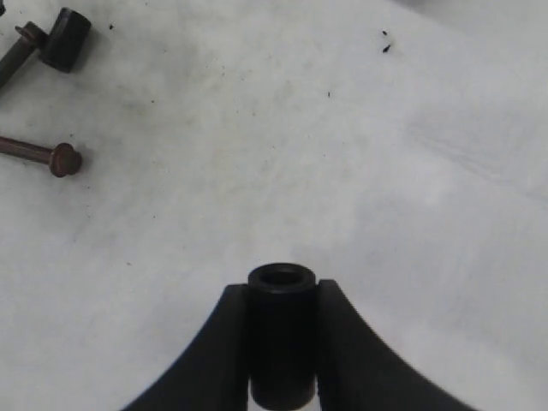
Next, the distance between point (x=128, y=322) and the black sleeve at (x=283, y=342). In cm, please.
16.1
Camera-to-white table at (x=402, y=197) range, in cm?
24.5
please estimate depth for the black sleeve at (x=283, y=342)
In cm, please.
10.1
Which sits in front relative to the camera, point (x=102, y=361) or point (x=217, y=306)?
point (x=217, y=306)
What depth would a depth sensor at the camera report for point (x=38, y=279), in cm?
23.2
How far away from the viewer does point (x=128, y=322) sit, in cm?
23.3
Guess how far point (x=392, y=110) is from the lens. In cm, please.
24.8
